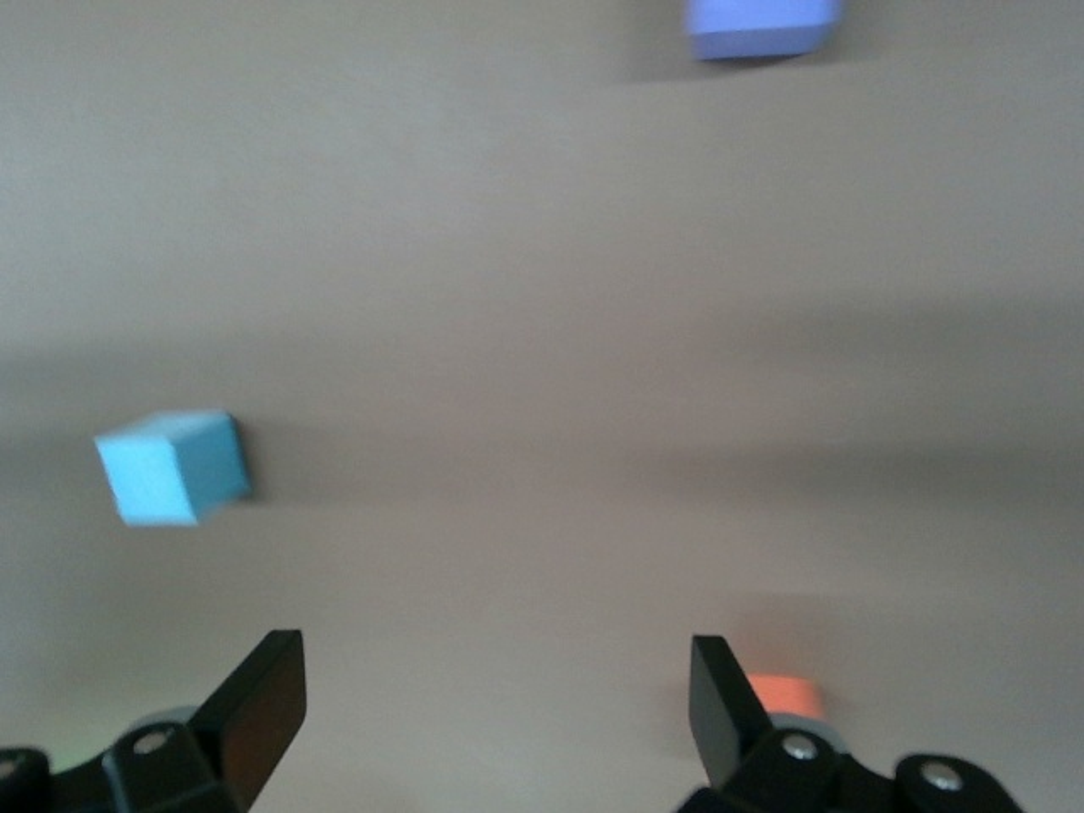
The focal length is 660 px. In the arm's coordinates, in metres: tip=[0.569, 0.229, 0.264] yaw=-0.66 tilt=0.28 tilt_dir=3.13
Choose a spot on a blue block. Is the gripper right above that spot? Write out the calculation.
Blue block: pixel (175, 466)
Going straight down, the gripper lands at: (619, 387)
Offset right in the image ≈ -0.287 m
Offset up in the image ≈ -0.052 m
Image right, in the arm's axes = (cos(yaw), sin(yaw)) = (cos(-0.66), sin(-0.66)) = (0.790, -0.613)
Image up, in the arm's axes = (-sin(yaw), cos(yaw)) = (0.613, 0.790)
Move = offset right × image right + offset up × image up = -0.287 × (0.790, -0.613) + (-0.052) × (0.613, 0.790) = (-0.259, 0.135) m
Target = tip + move = (0.569, 0.229) + (-0.259, 0.135) = (0.310, 0.364) m
Distance to move = √((-0.259)² + 0.135²) = 0.292 m
Lined up (within 0.02 m)? 0.292 ≥ 0.02, so no
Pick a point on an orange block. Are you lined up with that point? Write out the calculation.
Orange block: pixel (785, 695)
Going straight down, the gripper lands at: (619, 387)
Offset right in the image ≈ 0.117 m
Offset up in the image ≈ -0.205 m
Image right, in the arm's axes = (cos(yaw), sin(yaw)) = (cos(-0.66), sin(-0.66)) = (0.790, -0.613)
Image up, in the arm's axes = (-sin(yaw), cos(yaw)) = (0.613, 0.790)
Move = offset right × image right + offset up × image up = 0.117 × (0.790, -0.613) + (-0.205) × (0.613, 0.790) = (-0.033, -0.234) m
Target = tip + move = (0.569, 0.229) + (-0.033, -0.234) = (0.536, -0.005) m
Distance to move = √((-0.033)² + (-0.234)²) = 0.236 m
Lined up (within 0.02 m)? 0.236 ≥ 0.02, so no
